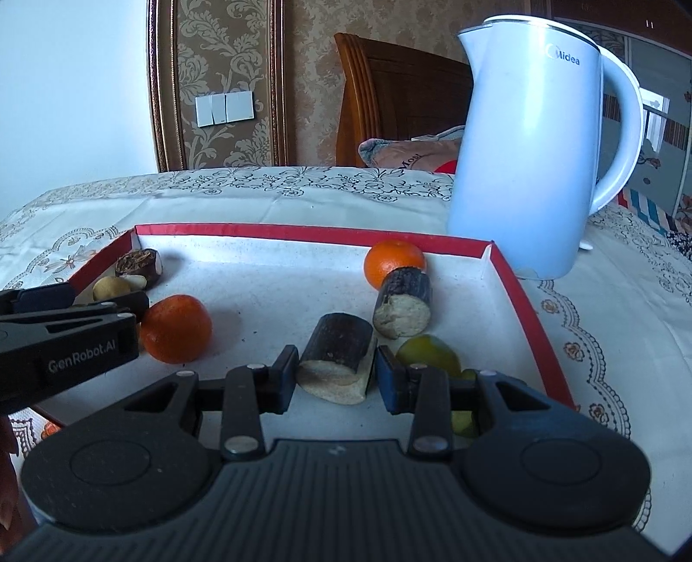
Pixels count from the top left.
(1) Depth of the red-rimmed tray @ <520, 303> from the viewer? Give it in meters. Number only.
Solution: 0.178
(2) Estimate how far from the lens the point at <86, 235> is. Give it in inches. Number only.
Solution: 13.1
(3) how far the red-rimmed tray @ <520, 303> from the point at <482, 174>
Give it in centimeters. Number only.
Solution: 13.3
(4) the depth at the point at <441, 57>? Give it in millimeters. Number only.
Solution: 1210
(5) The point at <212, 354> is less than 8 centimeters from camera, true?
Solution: No
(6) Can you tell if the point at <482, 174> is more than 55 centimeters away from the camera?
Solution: No
